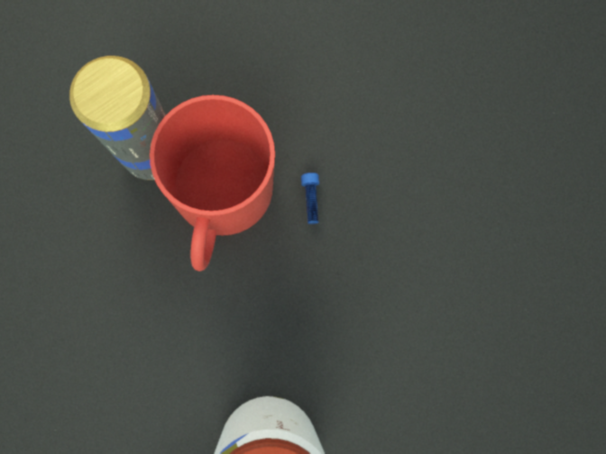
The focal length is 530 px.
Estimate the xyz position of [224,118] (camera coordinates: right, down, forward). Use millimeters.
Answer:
(-63, -87, 418)

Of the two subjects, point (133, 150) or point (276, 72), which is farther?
point (276, 72)

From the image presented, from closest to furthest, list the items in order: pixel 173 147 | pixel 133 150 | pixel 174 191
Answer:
pixel 133 150 → pixel 173 147 → pixel 174 191

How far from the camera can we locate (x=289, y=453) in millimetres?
290

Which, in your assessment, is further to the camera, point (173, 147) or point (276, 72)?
point (276, 72)

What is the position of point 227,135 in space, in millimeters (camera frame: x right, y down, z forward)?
(-66, -80, 459)

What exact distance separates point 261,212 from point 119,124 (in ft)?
0.49

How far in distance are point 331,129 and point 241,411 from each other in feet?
0.84

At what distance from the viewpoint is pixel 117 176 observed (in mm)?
463

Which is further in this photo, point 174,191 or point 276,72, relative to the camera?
point 276,72

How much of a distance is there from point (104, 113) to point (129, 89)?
0.02 m

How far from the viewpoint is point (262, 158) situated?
0.46 m

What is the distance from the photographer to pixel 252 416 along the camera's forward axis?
0.36 m

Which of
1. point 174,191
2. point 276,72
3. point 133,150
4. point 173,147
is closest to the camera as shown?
point 133,150

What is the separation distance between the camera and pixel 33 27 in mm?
481

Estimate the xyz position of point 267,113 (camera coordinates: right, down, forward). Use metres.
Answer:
(-0.033, -0.105, 0.482)

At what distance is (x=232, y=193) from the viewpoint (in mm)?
463

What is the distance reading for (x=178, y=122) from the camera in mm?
396

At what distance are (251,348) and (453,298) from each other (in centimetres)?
18.0

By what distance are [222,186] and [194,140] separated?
47 mm

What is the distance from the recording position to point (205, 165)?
0.47 m

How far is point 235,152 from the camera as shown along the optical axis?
470mm

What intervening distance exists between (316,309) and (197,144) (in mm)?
179
